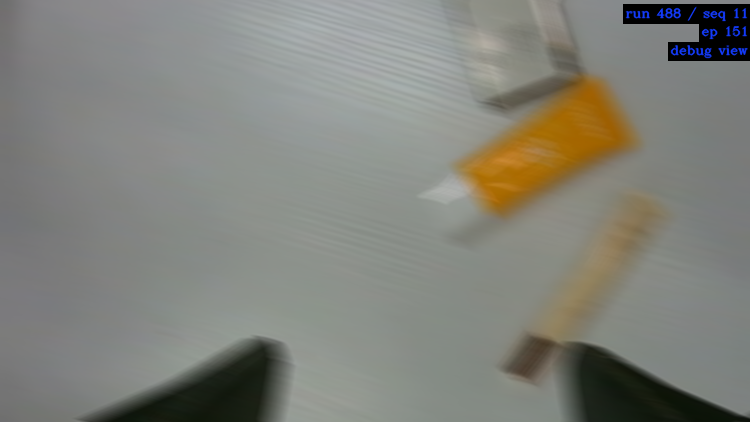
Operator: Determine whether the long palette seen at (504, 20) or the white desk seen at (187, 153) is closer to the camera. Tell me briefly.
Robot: The long palette is in front.
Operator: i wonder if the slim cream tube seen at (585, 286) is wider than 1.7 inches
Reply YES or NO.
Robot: NO.
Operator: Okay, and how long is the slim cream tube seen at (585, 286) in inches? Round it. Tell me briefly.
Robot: Best guess, 5 inches.
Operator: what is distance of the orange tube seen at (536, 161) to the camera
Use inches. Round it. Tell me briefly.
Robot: Looks like 12 inches.
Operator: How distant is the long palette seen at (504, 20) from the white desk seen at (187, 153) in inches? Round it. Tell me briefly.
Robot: Around 8 inches, point to point.
